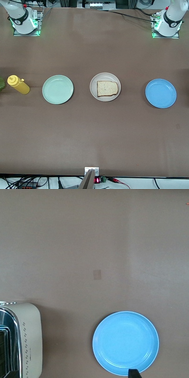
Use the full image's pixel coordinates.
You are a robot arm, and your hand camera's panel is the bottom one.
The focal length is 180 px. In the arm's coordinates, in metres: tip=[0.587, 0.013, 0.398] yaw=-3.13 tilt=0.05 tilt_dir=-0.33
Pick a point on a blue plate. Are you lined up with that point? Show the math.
Blue plate: pixel (125, 342)
Going straight down, the gripper lands at: (90, 314)
Error right in the picture ≈ 0.108 m
Error up in the picture ≈ -0.087 m
Picture right, in the arm's axes = (cos(yaw), sin(yaw)) = (cos(-3.13), sin(-3.13)) = (-1.000, -0.012)
Picture up, in the arm's axes = (-sin(yaw), cos(yaw)) = (0.012, -1.000)
Move = error right × picture right + error up × picture up = 0.108 × (-1.000, -0.012) + (-0.087) × (0.012, -1.000) = (-0.109, 0.086) m
Target = tip + move = (0.587, 0.013) + (-0.109, 0.086) = (0.478, 0.099) m
Distance to move = √((-0.109)² + 0.086²) = 0.139 m
Lined up (within 0.02 m)? 0.139 ≥ 0.02, so no
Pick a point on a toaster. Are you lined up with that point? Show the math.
Toaster: pixel (26, 345)
Going straight down, the gripper lands at: (90, 314)
Error right in the picture ≈ -0.149 m
Error up in the picture ≈ -0.051 m
Picture right, in the arm's axes = (cos(yaw), sin(yaw)) = (cos(-3.13), sin(-3.13)) = (-1.000, -0.012)
Picture up, in the arm's axes = (-sin(yaw), cos(yaw)) = (0.012, -1.000)
Move = error right × picture right + error up × picture up = -0.149 × (-1.000, -0.012) + (-0.051) × (0.012, -1.000) = (0.148, 0.053) m
Target = tip + move = (0.587, 0.013) + (0.148, 0.053) = (0.735, 0.066) m
Distance to move = √(0.148² + 0.053²) = 0.157 m
Lined up (within 0.02 m)? 0.157 ≥ 0.02, so no
